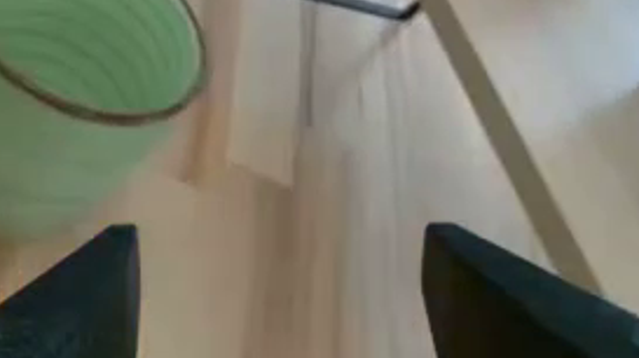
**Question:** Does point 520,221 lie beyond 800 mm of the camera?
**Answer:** No

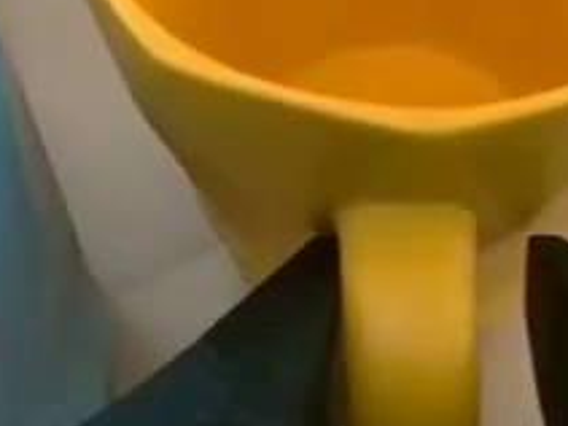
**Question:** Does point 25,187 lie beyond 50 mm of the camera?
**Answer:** Yes

